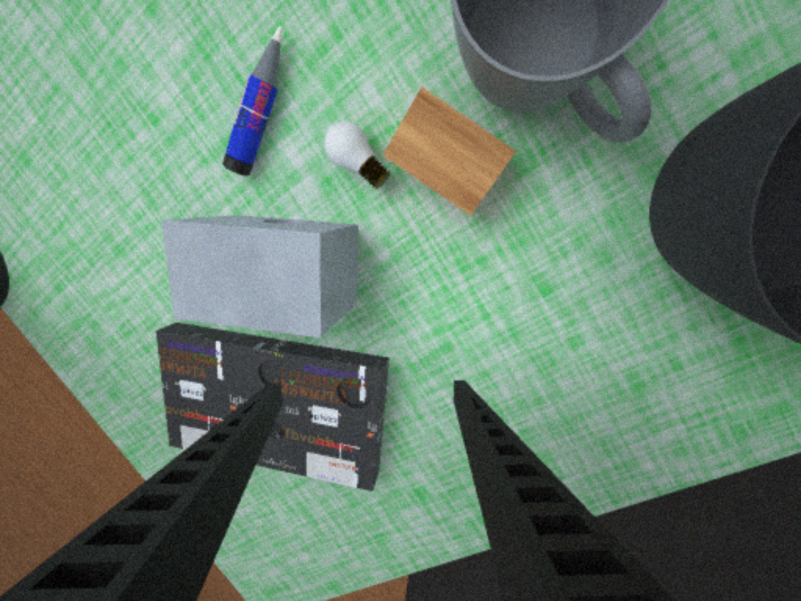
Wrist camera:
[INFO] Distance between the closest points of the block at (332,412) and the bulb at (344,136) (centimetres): 11.5
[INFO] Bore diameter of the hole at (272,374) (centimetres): 2.2
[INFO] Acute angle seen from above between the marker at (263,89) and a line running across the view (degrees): 63
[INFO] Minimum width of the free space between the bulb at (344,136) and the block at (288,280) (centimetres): 2.7
